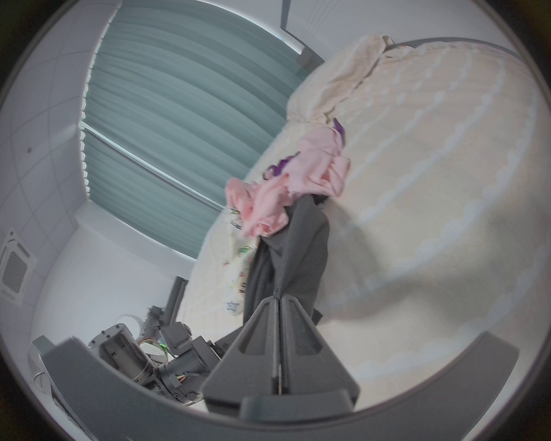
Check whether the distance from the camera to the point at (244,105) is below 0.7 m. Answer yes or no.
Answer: No.
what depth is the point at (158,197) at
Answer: 175.2 cm.
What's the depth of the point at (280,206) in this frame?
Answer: 25.5 cm.
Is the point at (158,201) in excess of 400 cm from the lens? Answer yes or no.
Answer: No.
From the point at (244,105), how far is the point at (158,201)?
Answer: 172.3 cm.
